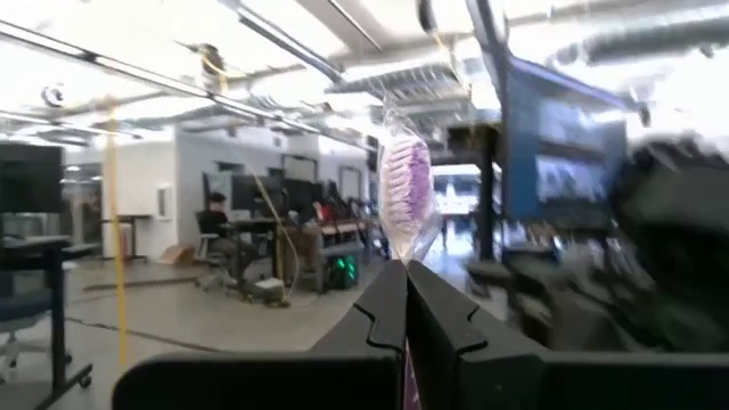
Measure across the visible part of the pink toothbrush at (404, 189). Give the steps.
True span ≈ 1.6 cm
Edges: (380, 190), (433, 188)
Span in the image = √((433 - 380)² + (190 - 188)²) = 53 px
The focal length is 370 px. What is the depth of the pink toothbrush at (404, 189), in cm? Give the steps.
Depth = focal length × true span / span in the image = 370 × 1.6 / 53 = 11.2 cm
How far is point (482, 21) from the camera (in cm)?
281.1
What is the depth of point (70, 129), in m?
5.206
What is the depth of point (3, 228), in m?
1.684
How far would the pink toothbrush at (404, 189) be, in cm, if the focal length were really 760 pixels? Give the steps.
Depth = focal length × true span / span in the image = 760 × 1.6 / 53 = 22.9 cm
